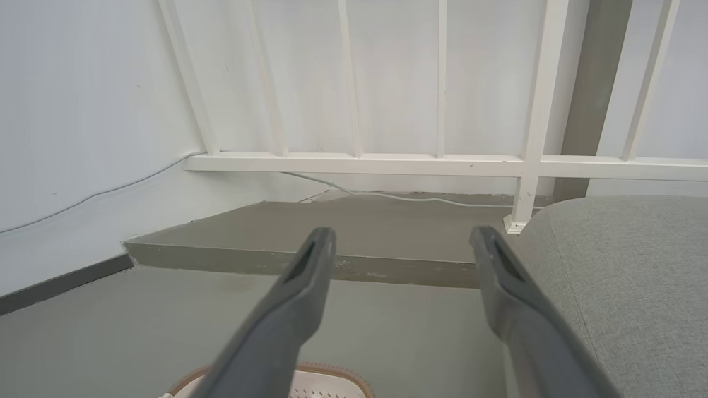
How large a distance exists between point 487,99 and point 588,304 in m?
0.754

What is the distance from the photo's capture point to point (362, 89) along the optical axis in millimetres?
993

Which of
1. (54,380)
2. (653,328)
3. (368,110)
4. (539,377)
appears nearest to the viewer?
(539,377)

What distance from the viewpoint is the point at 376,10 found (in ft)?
2.915

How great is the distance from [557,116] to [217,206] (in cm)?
99.2

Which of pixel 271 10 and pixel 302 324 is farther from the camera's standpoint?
pixel 271 10

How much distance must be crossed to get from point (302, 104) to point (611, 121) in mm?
842

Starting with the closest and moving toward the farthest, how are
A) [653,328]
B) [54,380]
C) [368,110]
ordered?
[653,328] → [54,380] → [368,110]

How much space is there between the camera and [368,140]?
106.0cm

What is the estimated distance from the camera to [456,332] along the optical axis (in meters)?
0.649

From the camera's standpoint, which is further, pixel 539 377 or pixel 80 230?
pixel 80 230

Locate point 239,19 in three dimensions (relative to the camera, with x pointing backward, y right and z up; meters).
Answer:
(-0.878, -0.274, 0.438)

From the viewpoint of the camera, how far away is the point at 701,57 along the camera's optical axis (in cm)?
65.9

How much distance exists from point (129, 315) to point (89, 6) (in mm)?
654

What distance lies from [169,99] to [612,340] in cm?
96.0

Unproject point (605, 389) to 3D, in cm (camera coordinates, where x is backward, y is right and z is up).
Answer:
(-5.4, 4.4, -3.3)

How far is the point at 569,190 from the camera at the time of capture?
893 millimetres

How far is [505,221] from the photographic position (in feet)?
2.735

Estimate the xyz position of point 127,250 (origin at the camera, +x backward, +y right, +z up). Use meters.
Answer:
(-0.955, -0.587, -0.136)

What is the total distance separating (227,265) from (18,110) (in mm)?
528

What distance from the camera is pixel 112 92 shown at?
81.5 centimetres

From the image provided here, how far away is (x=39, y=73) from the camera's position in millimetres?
745

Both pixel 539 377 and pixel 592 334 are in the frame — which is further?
pixel 592 334
